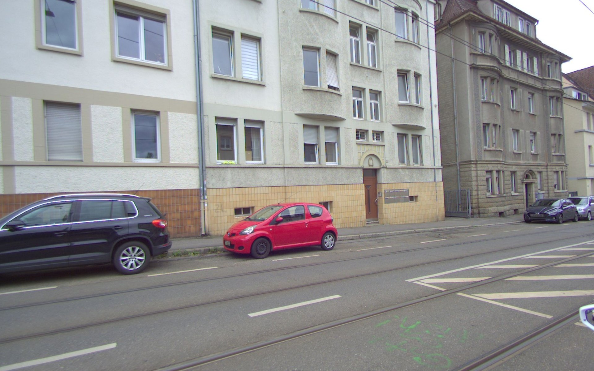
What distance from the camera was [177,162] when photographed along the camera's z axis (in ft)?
34.9

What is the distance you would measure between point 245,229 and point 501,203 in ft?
69.9

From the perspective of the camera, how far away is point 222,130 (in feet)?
53.4

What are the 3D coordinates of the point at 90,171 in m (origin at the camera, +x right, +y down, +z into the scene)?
(-6.42, -0.49, 9.37)

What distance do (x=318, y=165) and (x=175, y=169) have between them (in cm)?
606

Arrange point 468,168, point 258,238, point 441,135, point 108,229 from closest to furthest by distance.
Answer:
point 108,229, point 258,238, point 468,168, point 441,135

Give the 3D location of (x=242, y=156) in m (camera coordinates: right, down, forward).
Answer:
(-2.21, -1.18, 11.94)

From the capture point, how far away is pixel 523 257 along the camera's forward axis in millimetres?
7367

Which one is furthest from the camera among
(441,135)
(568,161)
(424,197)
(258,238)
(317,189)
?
(568,161)

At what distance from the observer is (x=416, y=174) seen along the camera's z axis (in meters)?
17.3

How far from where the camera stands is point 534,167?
26.2 meters

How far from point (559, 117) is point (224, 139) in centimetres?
3182

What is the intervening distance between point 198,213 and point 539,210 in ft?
62.9

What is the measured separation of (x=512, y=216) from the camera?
20.1m

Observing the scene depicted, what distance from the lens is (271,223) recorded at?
839 centimetres

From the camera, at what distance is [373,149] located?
1553 centimetres

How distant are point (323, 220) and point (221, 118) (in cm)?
565

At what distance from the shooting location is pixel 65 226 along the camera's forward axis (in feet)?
19.5

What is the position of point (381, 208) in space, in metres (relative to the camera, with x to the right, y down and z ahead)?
(4.25, 1.03, 15.72)

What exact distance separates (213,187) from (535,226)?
15.2 metres

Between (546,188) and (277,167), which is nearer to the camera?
(277,167)

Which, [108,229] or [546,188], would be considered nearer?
[108,229]

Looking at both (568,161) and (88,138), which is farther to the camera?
(568,161)
